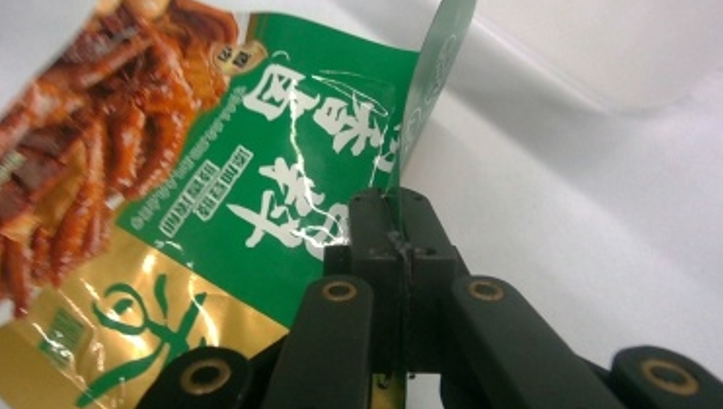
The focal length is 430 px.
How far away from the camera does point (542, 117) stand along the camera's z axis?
16.2cm

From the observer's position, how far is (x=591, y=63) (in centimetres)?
16.2

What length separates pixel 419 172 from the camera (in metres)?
0.155

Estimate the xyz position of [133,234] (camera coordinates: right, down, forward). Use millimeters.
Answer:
(-74, 10, 136)

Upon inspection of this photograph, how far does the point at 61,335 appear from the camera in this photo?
0.424ft

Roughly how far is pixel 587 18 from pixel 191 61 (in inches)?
5.94

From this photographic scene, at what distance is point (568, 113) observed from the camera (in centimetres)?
16.2

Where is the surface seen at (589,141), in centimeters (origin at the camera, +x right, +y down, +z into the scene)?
(8.3, -2.3, 15.6)

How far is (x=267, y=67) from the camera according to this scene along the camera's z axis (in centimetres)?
16.3

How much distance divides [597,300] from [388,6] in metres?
0.150

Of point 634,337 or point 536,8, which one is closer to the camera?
point 634,337

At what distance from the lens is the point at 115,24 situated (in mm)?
186

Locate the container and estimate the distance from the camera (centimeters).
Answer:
[608, 24], 15.4 centimeters

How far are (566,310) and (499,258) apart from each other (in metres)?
0.024

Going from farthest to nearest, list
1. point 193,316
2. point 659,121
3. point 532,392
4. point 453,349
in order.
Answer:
point 659,121 → point 193,316 → point 453,349 → point 532,392

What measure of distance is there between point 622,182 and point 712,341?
0.054 metres

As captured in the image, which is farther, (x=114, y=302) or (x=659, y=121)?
(x=659, y=121)

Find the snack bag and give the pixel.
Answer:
(228, 160)

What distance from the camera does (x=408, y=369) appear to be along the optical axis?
81mm
